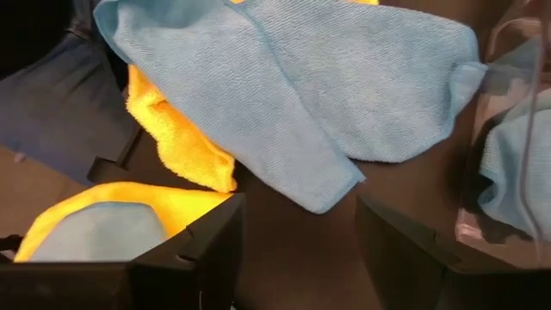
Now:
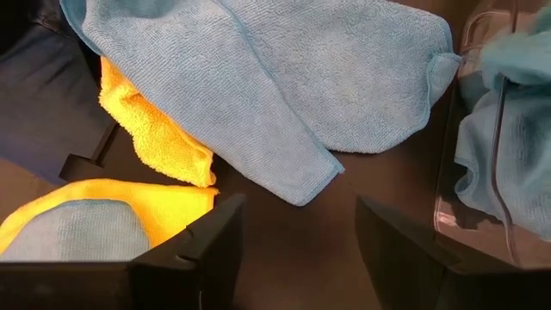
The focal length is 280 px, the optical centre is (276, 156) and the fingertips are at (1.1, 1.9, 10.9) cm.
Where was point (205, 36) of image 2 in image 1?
[230, 46]
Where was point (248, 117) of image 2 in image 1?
[269, 125]
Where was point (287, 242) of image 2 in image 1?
[304, 249]
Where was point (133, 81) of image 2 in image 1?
[161, 88]
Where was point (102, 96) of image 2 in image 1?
[130, 102]
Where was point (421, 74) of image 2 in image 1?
[444, 83]
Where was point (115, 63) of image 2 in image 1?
[144, 71]
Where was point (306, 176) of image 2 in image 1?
[325, 183]
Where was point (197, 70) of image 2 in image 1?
[222, 78]
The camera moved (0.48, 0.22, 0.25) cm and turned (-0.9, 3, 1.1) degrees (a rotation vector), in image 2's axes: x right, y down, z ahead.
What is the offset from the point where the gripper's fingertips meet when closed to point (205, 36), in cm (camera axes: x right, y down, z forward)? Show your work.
Same point in image 1: (230, 46)
Lens distortion: small
Corrected for the turn = (230, 46) rotated by (0.9, -3, -1.1) degrees = (212, 41)
Parallax in x = 212 − 205 = 7 px, too small to triangulate
Depth ≈ 20.1 cm
Right of the camera = (x − centre x) × depth ÷ focal length = (205 − 276) × 20.1 ÷ 280 = -5.1 cm
Down from the camera = (y − centre y) × depth ÷ focal length = (36 − 156) × 20.1 ÷ 280 = -8.6 cm
Offset = (right, down, depth) − fingertips = (-5.1, -8.6, 20.1) − (1.1, 1.9, 10.9) = (-6.2, -10.5, 9.2) cm
If I closed now, would that point be between the fingertips? no
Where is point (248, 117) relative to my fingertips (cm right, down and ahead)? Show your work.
Same point in image 1: (269, 125)
Lens distortion: small
Corrected for the turn = (269, 125) rotated by (0.9, -3, -1.1) degrees = (254, 121)
Parallax in x = 254 − 248 = 6 px, too small to triangulate
Depth ≈ 21.6 cm
Right of the camera = (x − centre x) × depth ÷ focal length = (248 − 276) × 21.6 ÷ 280 = -2.2 cm
Down from the camera = (y − centre y) × depth ÷ focal length = (117 − 156) × 21.6 ÷ 280 = -3.0 cm
Offset = (right, down, depth) − fingertips = (-2.2, -3.0, 21.6) − (1.1, 1.9, 10.9) = (-3.3, -4.9, 10.7) cm
If I closed now, would that point be between the fingertips? no
